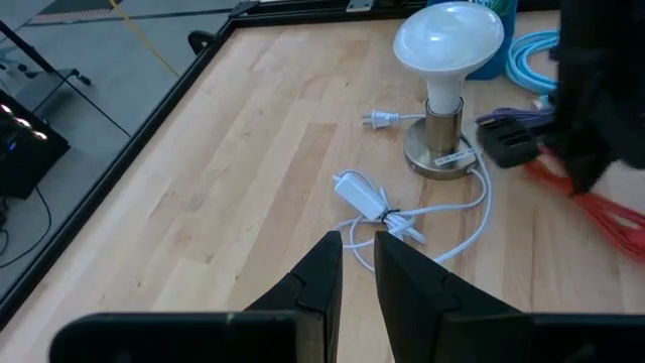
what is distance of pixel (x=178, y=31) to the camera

It's roughly 288.3 centimeters from the lens.

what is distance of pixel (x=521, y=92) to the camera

It's roughly 44.6 centimeters from the lens.

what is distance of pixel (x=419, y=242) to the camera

It's roughly 35.9 centimeters from the lens.

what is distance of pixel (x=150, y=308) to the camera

It's roughly 39.3 centimeters from the lens.

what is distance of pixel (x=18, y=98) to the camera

It's roughly 252.7 centimeters from the lens.

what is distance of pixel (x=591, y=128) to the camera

It's roughly 25.8 centimeters from the lens.

